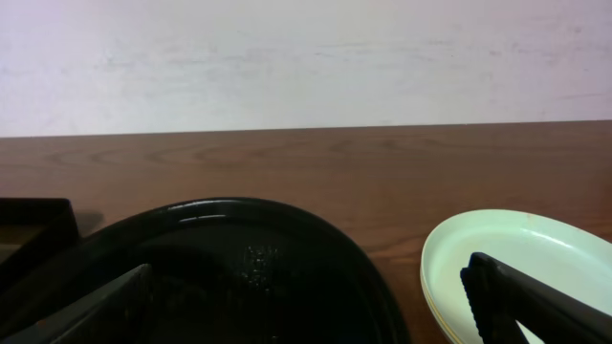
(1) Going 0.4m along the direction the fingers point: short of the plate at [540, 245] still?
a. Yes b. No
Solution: b
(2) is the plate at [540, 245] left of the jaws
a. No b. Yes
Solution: a
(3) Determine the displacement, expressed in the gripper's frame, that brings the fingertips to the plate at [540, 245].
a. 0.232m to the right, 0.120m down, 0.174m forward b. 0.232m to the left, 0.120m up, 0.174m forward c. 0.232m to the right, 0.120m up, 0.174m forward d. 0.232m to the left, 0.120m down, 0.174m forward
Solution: a
